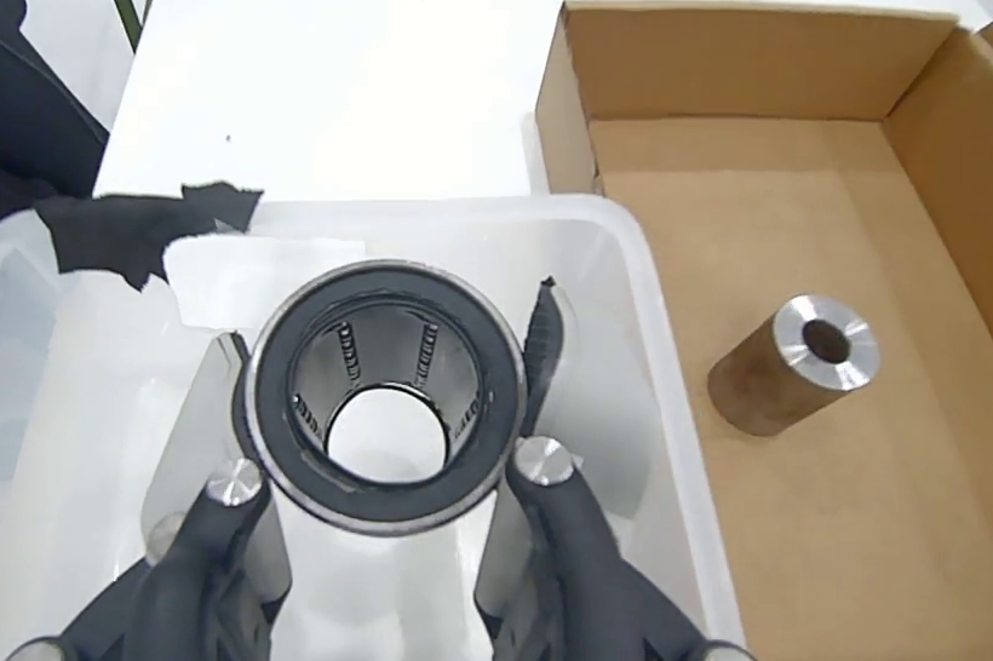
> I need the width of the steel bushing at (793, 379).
Around 3.7 cm.
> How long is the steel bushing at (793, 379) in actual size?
Around 6.2 cm.
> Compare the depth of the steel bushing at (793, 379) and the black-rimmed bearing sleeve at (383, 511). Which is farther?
The steel bushing.
